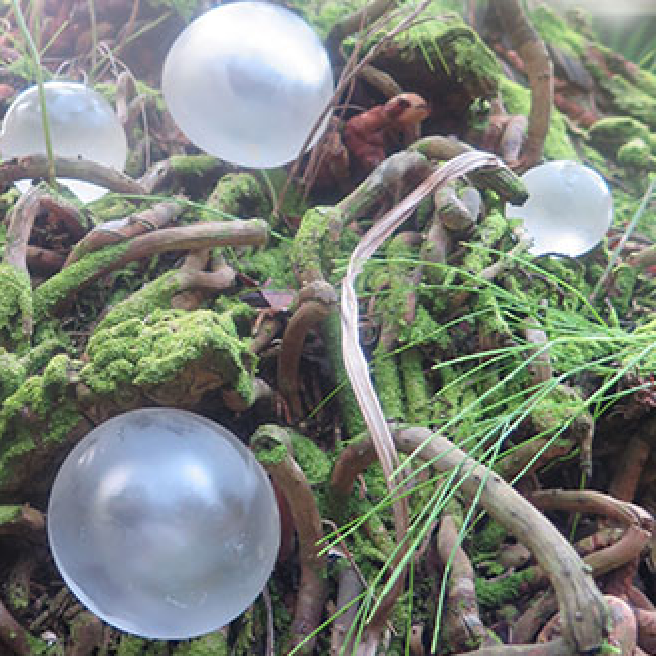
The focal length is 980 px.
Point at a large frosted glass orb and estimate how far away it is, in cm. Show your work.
Position in the image: (163, 524)
Edges: (75, 448), (251, 600)
Size in the image = √((251 − 75)² + (600 − 448)²) = 233 px
Actual size ≈ 8.2 cm
Distance from the camera = focal length × actual size / size in the image = 980 × 8.2 / 233 = 34.5 cm
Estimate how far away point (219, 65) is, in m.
0.48
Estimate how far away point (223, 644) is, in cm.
39.1
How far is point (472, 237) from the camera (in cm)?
49.5
